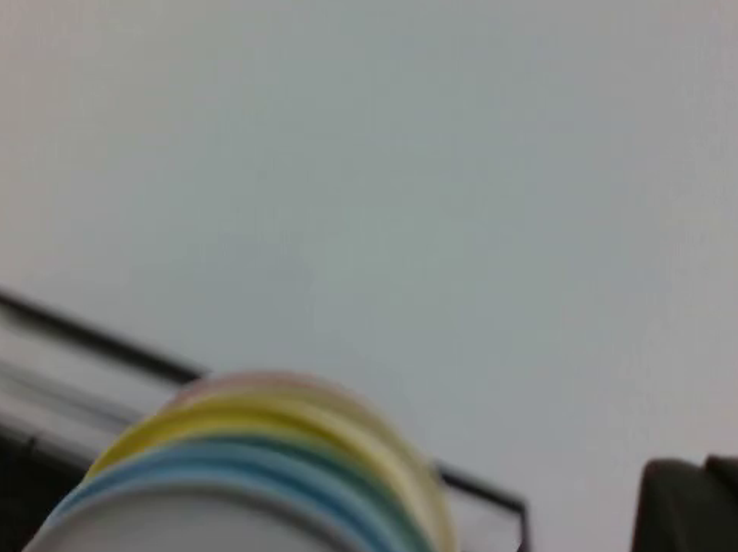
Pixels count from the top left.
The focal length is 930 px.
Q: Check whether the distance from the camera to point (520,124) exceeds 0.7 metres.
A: Nope
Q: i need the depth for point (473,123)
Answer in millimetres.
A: 559 millimetres
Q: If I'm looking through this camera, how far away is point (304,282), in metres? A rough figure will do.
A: 0.59 metres
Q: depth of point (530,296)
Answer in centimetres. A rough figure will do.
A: 57 centimetres
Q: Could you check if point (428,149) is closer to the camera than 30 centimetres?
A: Nope
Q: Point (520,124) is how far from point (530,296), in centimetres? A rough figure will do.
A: 10 centimetres
